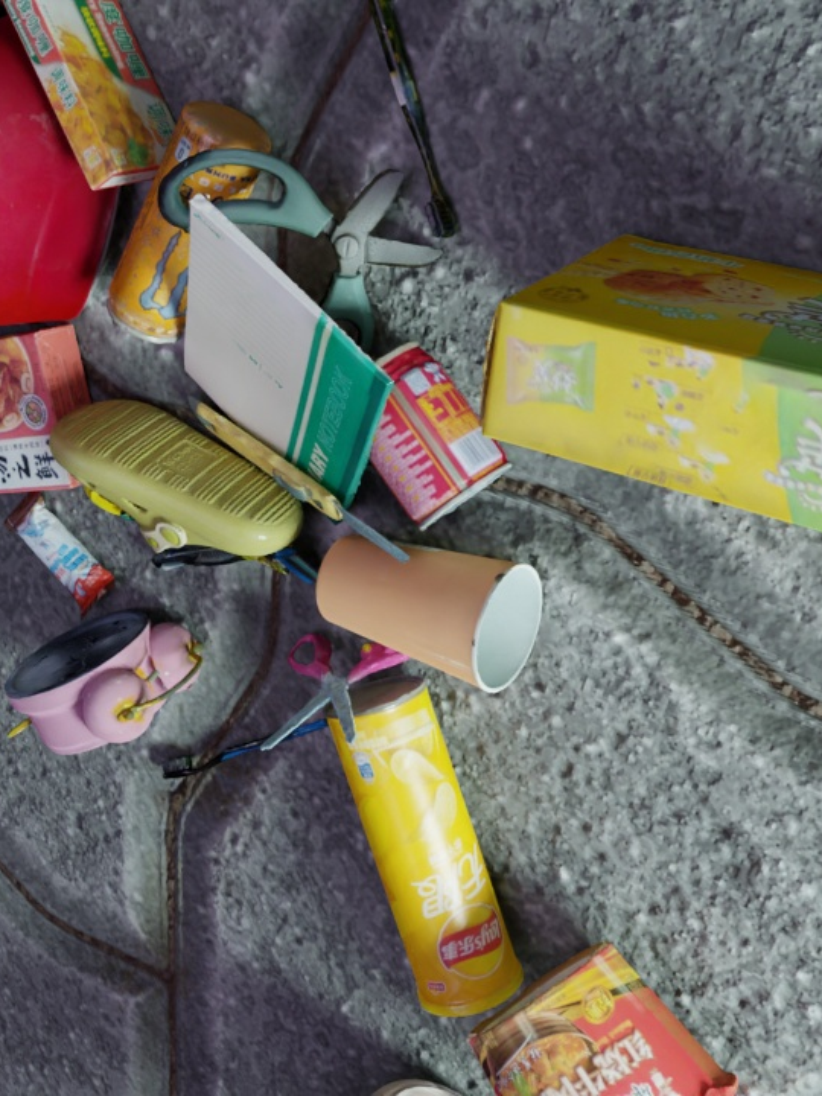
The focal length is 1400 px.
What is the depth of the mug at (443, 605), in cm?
85.1
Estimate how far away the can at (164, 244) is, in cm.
87.3
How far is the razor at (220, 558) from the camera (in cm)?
96.2
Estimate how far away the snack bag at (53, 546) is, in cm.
105.6
